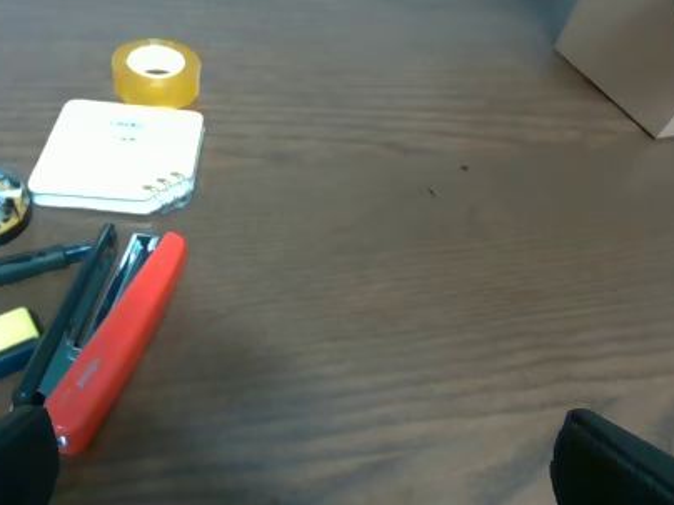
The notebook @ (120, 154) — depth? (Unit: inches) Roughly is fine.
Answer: 11 in
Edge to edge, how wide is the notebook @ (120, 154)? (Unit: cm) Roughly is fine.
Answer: 8 cm
